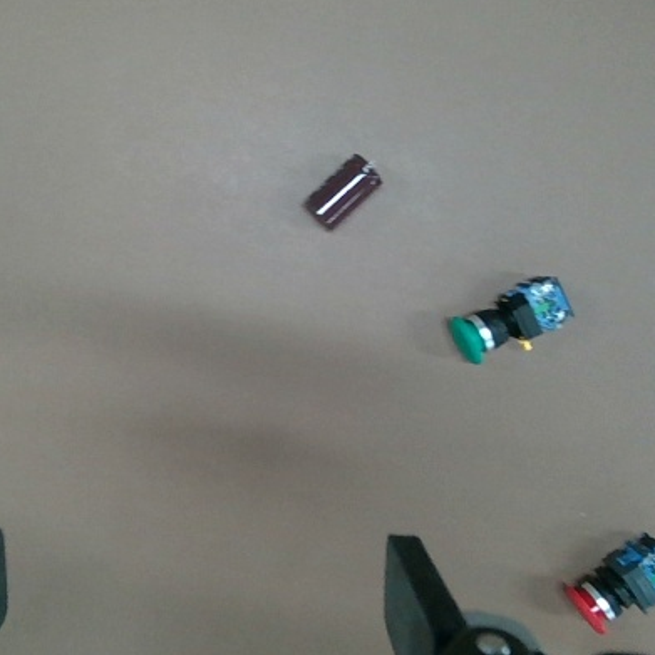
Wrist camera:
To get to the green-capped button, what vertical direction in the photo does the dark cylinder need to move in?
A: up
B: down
B
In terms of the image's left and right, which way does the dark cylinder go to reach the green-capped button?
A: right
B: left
A
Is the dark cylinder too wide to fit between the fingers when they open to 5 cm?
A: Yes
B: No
B
